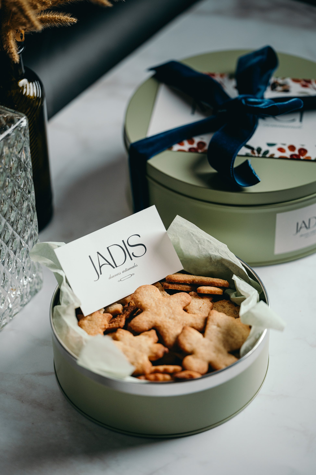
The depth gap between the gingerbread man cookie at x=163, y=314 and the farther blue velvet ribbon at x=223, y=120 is 16.0 cm.
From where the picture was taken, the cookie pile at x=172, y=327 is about 56.4 cm away.
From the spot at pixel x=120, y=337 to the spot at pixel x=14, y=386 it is 12.1 cm.
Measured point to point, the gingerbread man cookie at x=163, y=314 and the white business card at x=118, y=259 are 6.0 cm apart.
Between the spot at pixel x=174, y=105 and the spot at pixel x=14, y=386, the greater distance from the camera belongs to the spot at pixel x=174, y=105.
